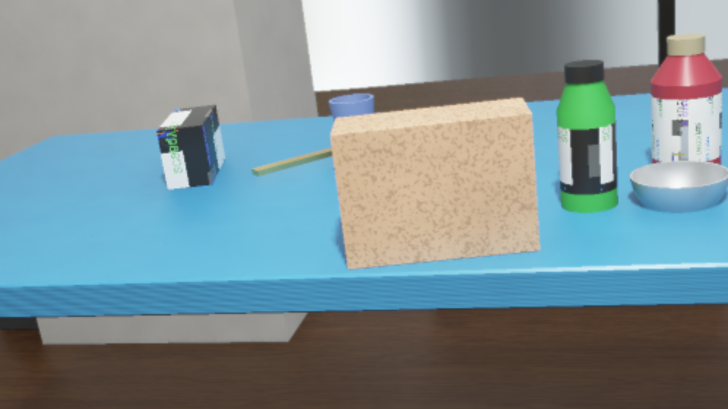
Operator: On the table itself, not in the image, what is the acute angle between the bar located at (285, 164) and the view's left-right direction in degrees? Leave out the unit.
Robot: 34
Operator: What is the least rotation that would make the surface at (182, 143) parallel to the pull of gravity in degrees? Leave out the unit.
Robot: 0
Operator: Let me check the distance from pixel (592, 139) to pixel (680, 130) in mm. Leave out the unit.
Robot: 104
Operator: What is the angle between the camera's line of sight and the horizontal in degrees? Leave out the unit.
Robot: 17
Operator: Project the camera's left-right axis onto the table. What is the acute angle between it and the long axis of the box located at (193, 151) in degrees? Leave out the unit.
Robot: 89
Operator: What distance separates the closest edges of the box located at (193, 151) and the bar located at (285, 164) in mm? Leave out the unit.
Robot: 39
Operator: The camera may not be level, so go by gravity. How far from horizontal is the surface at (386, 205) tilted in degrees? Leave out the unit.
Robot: 90
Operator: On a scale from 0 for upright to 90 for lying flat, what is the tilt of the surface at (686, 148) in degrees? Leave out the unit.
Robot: 0
